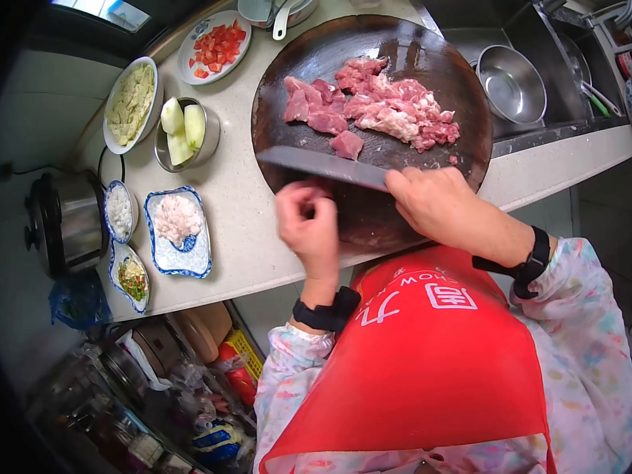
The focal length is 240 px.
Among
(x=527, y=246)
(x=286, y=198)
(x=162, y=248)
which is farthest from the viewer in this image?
(x=162, y=248)

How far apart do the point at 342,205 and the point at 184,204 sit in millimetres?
311

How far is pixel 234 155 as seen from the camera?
40.8 cm

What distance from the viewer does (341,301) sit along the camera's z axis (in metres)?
0.337

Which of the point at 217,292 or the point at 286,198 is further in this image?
the point at 217,292

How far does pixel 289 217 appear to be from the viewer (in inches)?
10.93

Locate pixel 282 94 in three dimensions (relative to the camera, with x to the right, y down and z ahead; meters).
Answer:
(-0.057, -0.218, 0.324)

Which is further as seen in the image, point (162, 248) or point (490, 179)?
point (162, 248)

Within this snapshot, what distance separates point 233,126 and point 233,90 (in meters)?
0.074

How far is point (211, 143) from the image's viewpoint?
1.314ft

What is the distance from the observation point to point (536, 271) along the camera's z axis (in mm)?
167

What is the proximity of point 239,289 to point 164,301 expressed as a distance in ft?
0.895

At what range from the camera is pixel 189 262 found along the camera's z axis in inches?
18.33

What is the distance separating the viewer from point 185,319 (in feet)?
3.387

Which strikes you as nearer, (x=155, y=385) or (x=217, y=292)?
(x=217, y=292)

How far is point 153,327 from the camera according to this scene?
82.8 cm

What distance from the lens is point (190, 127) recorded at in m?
0.363

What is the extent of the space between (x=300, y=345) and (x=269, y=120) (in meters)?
0.326

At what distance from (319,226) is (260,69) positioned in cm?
32.3

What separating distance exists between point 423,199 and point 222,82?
1.396ft

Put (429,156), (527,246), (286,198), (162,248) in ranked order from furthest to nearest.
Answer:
(162,248), (429,156), (286,198), (527,246)

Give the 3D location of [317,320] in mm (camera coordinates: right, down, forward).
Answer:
(0, 111, 309)

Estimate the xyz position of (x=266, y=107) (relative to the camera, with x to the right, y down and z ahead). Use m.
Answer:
(-0.083, -0.200, 0.335)
